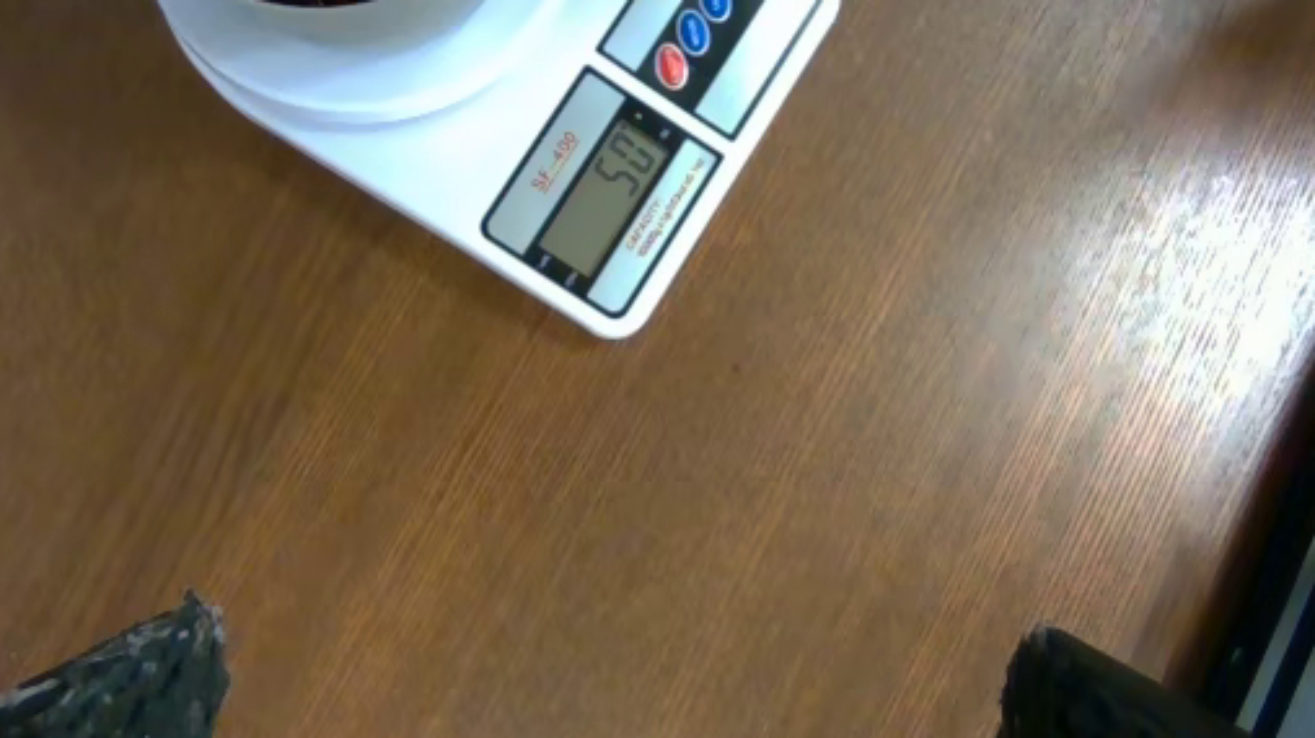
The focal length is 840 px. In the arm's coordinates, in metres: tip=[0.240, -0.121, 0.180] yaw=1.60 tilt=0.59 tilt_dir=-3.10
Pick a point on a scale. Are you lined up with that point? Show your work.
Scale: at (550, 130)
Spot straight below the gripper: (628, 544)
Error right in the image ~ -0.027 m
Error up in the image ~ 0.136 m
Image right, in the arm's axes = (cos(yaw), sin(yaw)) = (cos(1.60), sin(1.60)) = (-0.029, 1.000)
Image up, in the arm's axes = (-sin(yaw), cos(yaw)) = (-1.000, -0.029)
Move = error right * image right + error up * image up = -0.027 * (-0.029, 1.000) + 0.136 * (-1.000, -0.029) = (-0.135, -0.031) m
New position = tip + move = (0.240, -0.121) + (-0.135, -0.031) = (0.105, -0.152) m
Length of the move = sqrt((-0.135)**2 + (-0.031)**2) = 0.139 m
Lined up (within 0.02 m)? 0.139 >= 0.02, so no
